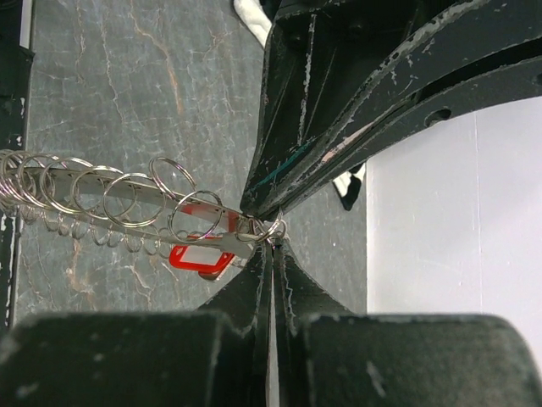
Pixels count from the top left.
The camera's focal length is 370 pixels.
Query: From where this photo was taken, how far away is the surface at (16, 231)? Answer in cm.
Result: Approximately 32.6 cm.
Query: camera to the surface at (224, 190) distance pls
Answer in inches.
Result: It's about 20.5 in away.
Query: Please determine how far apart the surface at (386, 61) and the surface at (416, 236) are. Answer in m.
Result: Straight line: 0.779 m.
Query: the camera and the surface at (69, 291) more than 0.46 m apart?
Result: No.
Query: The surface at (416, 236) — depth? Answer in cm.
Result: That's 81.9 cm.
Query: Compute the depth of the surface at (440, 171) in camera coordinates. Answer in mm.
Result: 795 mm or so.
